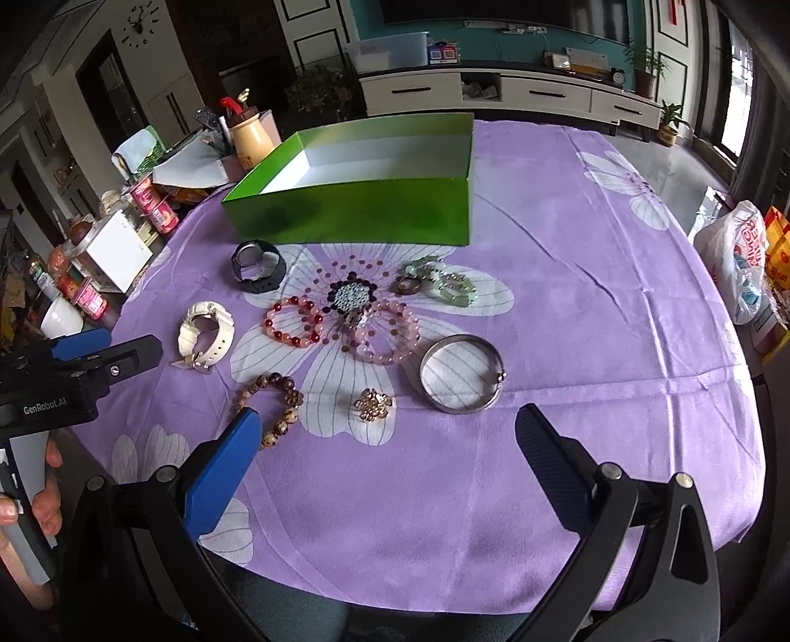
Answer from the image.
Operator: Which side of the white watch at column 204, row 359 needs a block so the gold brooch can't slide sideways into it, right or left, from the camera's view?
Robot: Right
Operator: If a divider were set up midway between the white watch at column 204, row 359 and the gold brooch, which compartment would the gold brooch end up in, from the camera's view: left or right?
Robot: Right
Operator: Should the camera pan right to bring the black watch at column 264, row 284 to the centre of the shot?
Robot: No
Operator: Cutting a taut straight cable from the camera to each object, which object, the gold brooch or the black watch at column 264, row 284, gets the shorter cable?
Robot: The gold brooch
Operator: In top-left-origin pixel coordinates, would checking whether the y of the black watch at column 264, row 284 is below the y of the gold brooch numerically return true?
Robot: Yes
